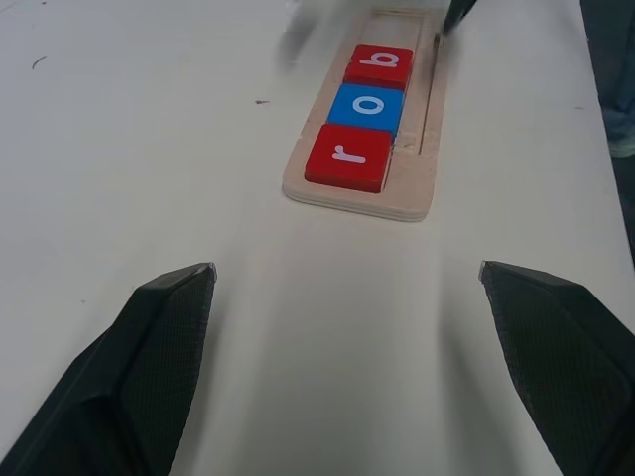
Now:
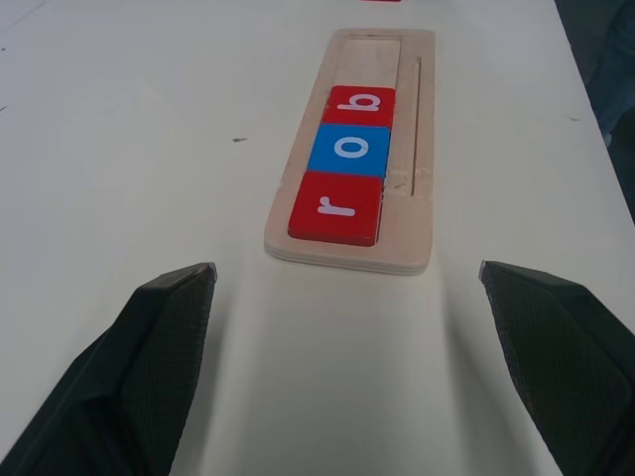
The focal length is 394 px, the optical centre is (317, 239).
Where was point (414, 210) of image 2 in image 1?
[419, 166]
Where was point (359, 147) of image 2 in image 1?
[375, 105]
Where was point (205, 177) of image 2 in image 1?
[230, 125]
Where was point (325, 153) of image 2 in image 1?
[344, 108]
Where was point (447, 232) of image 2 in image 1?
[448, 189]
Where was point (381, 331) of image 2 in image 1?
[380, 266]
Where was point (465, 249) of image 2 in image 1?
[463, 205]
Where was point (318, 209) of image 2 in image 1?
[333, 155]
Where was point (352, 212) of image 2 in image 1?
[363, 159]
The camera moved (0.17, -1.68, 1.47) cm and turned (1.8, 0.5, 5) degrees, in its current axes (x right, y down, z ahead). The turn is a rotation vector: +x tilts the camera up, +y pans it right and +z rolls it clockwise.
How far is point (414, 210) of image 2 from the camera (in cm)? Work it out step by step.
Match in image 1: (419, 166)
Lens distortion: small
Without the rotation = (419, 166) rotated by (-1.8, -0.5, -5) degrees = (409, 170)
Disparity in y = 170 - 210 = -40 px
Pixels from centre = 170 - 239 = -69 px
Depth = (focal length × move down - pixels from centre × move ahead) / disparity = (394 × (-1.68) - (-69) × 1.47) / (-40) = (-661.92 - (-101.43)) / (-40) = -560.49 / (-40) = 14.0 cm
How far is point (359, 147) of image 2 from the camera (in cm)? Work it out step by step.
Match in image 1: (375, 105)
Lens distortion: small
Without the rotation = (375, 105) rotated by (-1.8, -0.5, -5) degrees = (360, 114)
Disparity in y = 114 - 147 = -33 px
Pixels from centre = 114 - 239 = -125 px
Depth = (focal length × move down - pixels from centre × move ahead) / disparity = (394 × (-1.68) - (-125) × 1.47) / (-33) = (-661.92 - (-183.75)) / (-33) = -478.17 / (-33) = 14.5 cm
